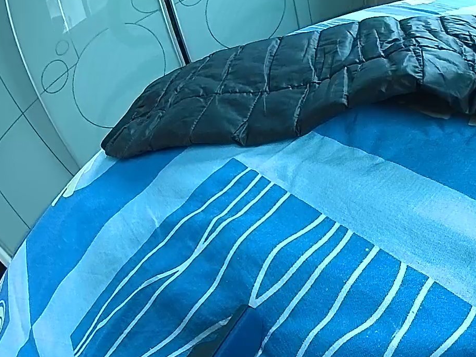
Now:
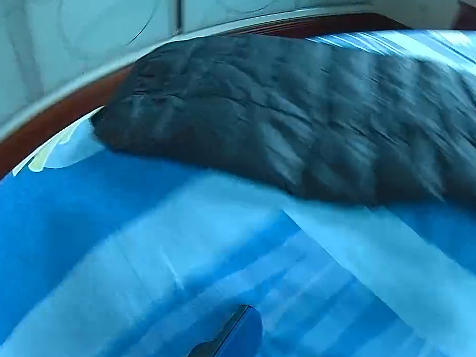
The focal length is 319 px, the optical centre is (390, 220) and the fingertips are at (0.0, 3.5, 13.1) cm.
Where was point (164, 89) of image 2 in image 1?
[152, 109]
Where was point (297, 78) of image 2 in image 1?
[249, 67]
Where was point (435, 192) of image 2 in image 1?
[345, 102]
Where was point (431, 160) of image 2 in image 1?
[346, 82]
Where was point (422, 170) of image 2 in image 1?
[334, 90]
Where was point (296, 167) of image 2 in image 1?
[241, 125]
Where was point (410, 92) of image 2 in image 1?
[346, 45]
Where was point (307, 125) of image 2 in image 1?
[253, 95]
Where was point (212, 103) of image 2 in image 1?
[184, 103]
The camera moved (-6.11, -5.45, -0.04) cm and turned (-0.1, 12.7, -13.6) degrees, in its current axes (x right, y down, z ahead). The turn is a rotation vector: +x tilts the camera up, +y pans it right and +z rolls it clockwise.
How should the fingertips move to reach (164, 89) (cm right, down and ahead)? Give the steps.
In image 1: (152, 109)
Lens distortion: too large to triangulate
Depth by eye ≈ 14.7 cm
Right of the camera ≈ -13.9 cm
Down from the camera ≈ -8.0 cm
From the fingertips = (right, down, depth) − fingertips = (-13.9, -8.0, 14.7) − (0.0, 3.5, 13.1) = (-13.9, -11.5, 1.6) cm
Would closing now pinch that exact spot? no
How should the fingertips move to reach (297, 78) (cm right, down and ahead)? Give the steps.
In image 1: (249, 67)
Lens distortion: too large to triangulate
Depth by eye ≈ 18.0 cm
Right of the camera ≈ -5.8 cm
Down from the camera ≈ -8.9 cm
From the fingertips = (right, down, depth) − fingertips = (-5.8, -8.9, 18.0) − (0.0, 3.5, 13.1) = (-5.8, -12.4, 4.9) cm
Would closing now pinch that exact spot? no
